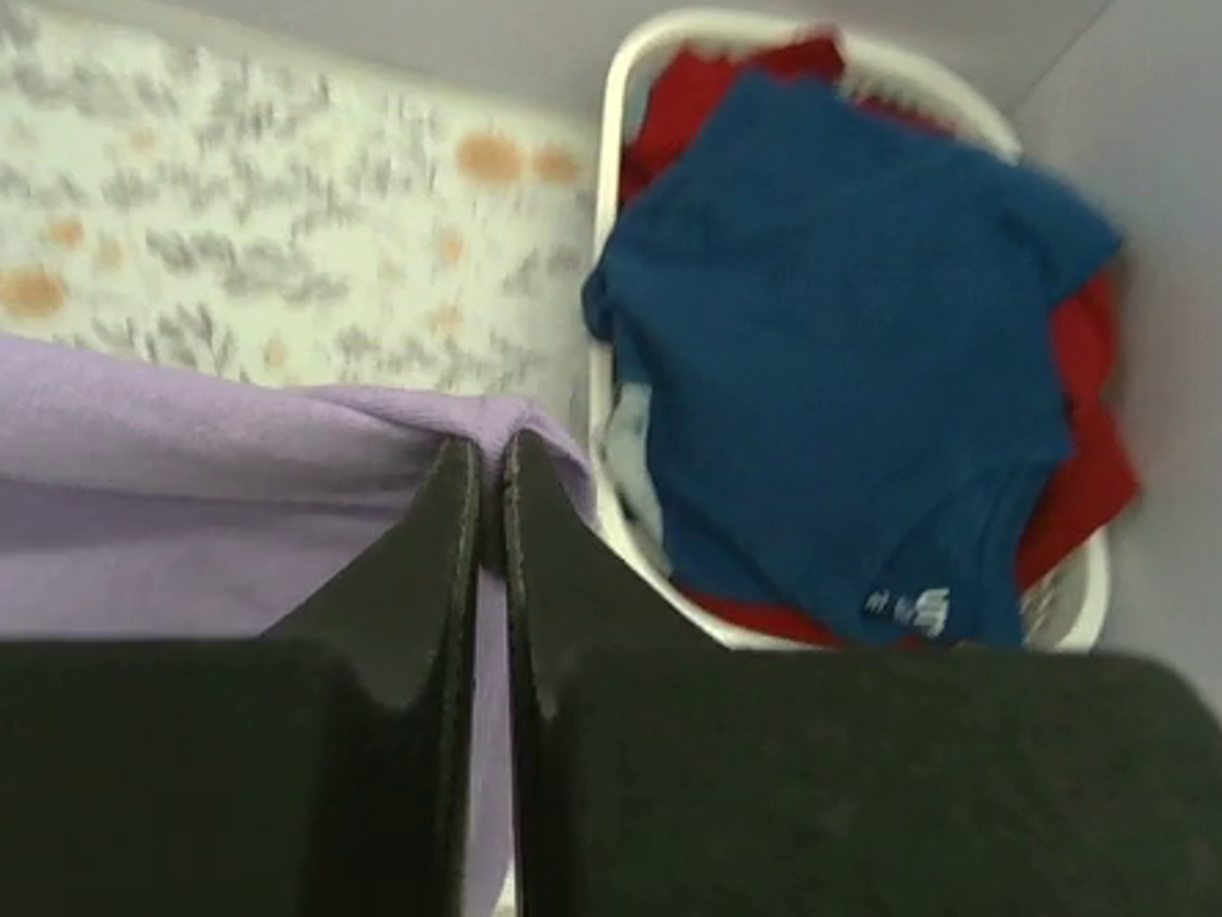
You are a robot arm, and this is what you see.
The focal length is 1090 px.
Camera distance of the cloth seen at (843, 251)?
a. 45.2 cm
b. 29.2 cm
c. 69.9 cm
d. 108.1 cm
a.
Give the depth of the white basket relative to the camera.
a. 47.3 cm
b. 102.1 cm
a.
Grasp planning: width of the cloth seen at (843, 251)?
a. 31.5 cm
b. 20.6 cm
b.
